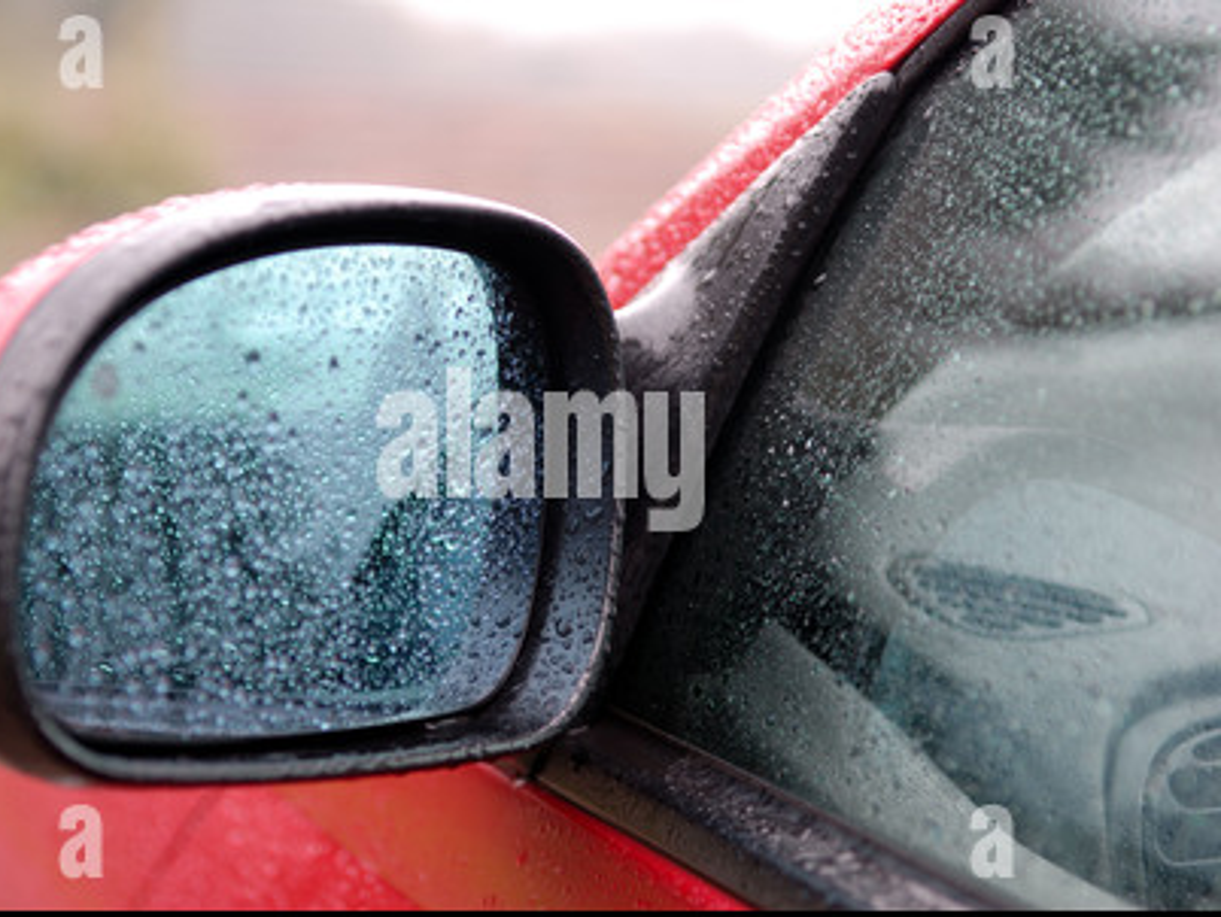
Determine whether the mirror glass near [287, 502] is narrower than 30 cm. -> yes
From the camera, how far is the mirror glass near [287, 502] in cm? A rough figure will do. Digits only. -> 73
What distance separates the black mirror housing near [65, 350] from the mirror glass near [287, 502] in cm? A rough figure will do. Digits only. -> 12
